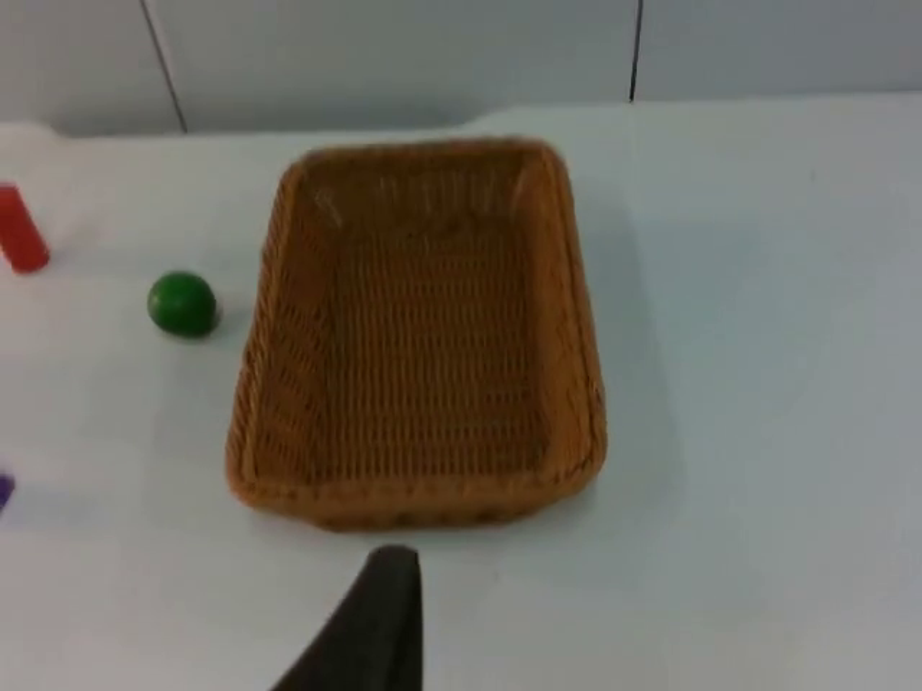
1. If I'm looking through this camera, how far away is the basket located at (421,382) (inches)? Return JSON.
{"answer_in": 21.8}
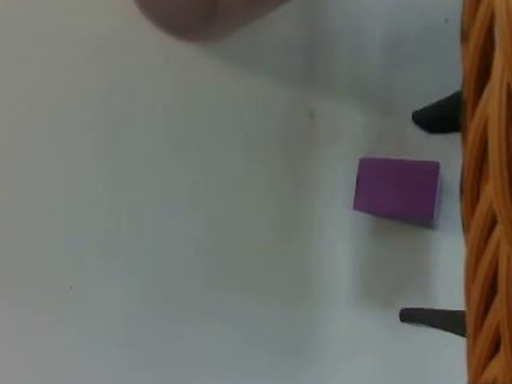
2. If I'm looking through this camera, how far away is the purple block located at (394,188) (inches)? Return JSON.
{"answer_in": 15.9}
